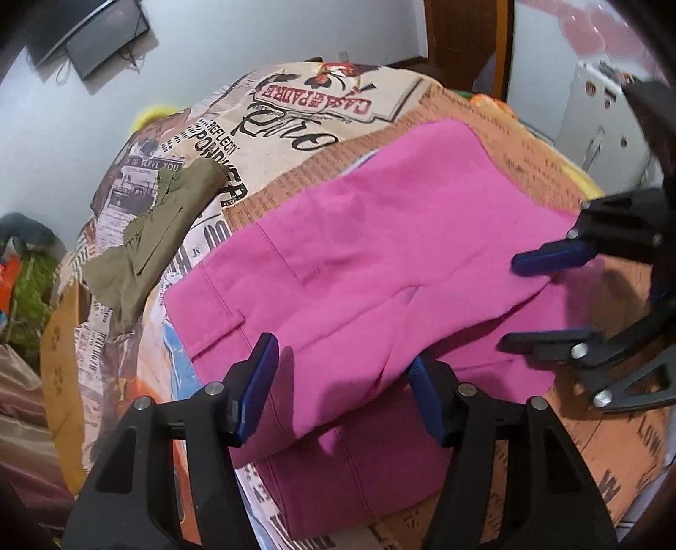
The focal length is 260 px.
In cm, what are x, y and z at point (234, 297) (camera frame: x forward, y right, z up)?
(16.7, -7.2, -1.7)

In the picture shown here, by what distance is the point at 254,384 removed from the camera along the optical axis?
80mm

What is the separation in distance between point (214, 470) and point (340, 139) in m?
0.37

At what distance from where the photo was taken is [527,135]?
292 millimetres

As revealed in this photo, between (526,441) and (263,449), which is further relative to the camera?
(263,449)

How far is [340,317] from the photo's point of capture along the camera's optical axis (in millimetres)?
152

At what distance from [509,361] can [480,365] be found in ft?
0.06

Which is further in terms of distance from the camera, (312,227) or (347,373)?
(312,227)

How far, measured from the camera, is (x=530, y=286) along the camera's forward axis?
0.13 meters

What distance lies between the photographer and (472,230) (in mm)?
183

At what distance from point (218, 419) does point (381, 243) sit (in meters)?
0.16

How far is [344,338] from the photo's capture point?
0.14 meters

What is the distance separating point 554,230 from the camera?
15.8 cm

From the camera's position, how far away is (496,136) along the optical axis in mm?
292

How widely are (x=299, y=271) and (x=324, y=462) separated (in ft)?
0.39

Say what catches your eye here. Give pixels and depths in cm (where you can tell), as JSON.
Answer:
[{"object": "pants", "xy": [380, 262], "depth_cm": 17.9}, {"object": "olive garment", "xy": [156, 237], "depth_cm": 29.8}, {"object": "printed bedspread", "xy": [600, 466]}]

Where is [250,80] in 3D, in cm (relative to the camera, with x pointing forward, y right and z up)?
(48.6, -22.1, 47.6)

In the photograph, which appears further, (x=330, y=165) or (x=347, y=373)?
(x=330, y=165)
